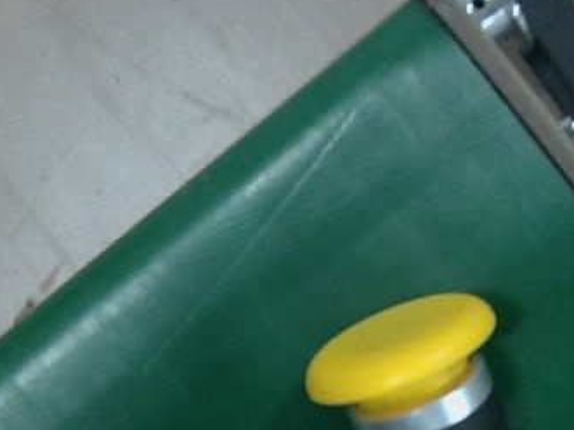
**Question:** Which object lies further away from the lens, the point at (368,59) or the point at (39,136)?
A) the point at (39,136)
B) the point at (368,59)
**Answer:** A

**Question:** Give the depth of the point at (52,363) relative to the camera.
A) 18.1 cm
B) 35.0 cm
C) 130.0 cm
D) 67.4 cm
**Answer:** A

**Question:** Would the point at (65,172) be more than 60 cm from the camera in this shot?
A) Yes
B) No
**Answer:** B

**Question:** Estimate depth: the point at (65,267).
A) 104.6 cm
B) 208.8 cm
C) 52.4 cm
D) 26.3 cm
**Answer:** D

**Question:** What is the Euclidean distance between the point at (467,174) and the point at (368,59)?
A) 3.2 cm
B) 1.5 cm
C) 13.6 cm
D) 6.5 cm
**Answer:** A

**Question:** I want to know how far the point at (467,174) is from the camera.
A) 5.3 cm
B) 9.3 cm
C) 16.5 cm
D) 3.0 cm
**Answer:** C

**Question:** So is the point at (302,293) further from the camera than 30 cm, would you say?
A) No
B) Yes
**Answer:** A

